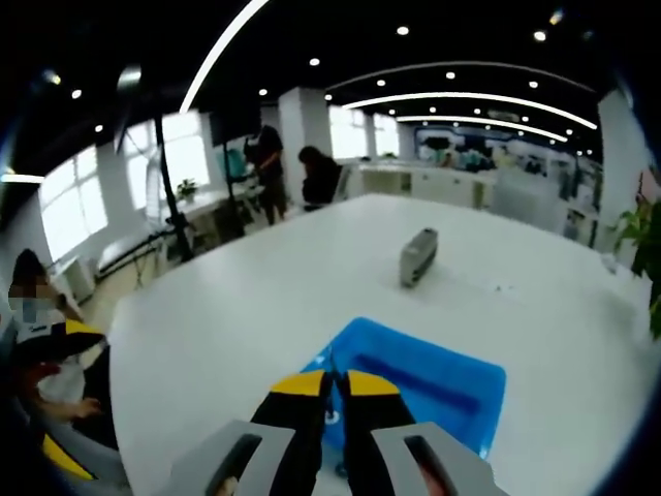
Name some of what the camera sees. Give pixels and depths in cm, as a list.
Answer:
- container (445,383): 18.0 cm

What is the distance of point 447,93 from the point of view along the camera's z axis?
2705mm

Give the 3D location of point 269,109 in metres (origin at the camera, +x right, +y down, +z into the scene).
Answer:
(-1.280, -3.118, 3.468)

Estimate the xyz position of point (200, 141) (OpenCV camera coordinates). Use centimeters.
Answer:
(-238.8, -223.3, 298.7)

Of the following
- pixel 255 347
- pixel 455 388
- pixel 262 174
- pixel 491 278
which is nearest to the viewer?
pixel 455 388

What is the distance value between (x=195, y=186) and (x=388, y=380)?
3.242 metres

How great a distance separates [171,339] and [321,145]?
3918mm

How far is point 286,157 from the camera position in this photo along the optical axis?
3.597 metres

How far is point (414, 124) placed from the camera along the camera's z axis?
464.8 centimetres

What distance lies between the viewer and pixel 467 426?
0.139 metres

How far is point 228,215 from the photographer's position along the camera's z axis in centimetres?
253.5

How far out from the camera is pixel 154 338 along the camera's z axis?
277mm

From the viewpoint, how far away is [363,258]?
1.529ft

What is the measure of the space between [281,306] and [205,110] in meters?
4.399

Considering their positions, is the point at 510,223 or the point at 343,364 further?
the point at 510,223

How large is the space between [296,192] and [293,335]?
3845 mm

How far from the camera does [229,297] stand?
38.1 centimetres

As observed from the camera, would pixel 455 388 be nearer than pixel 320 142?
Yes
